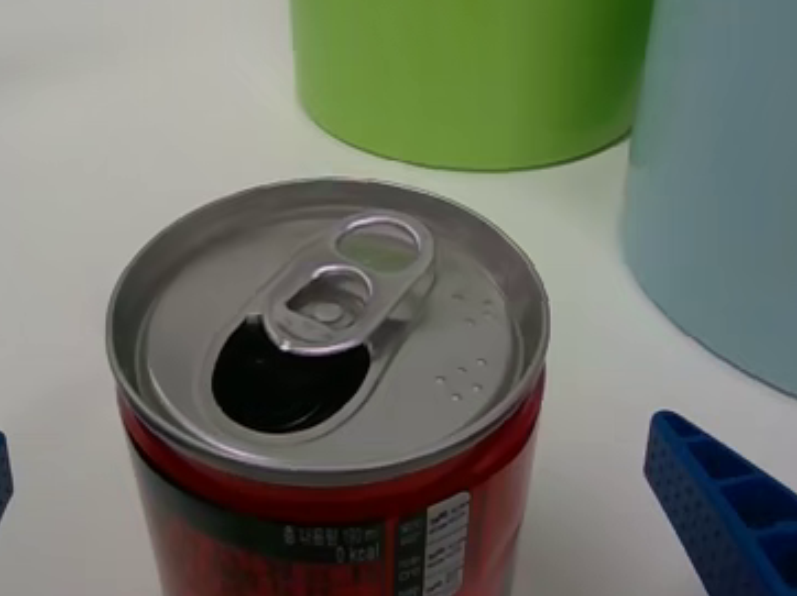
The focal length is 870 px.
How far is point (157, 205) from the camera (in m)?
0.31
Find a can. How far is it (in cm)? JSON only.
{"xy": [333, 482], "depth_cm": 8.3}
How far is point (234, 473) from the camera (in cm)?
8.5
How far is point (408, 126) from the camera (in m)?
0.32
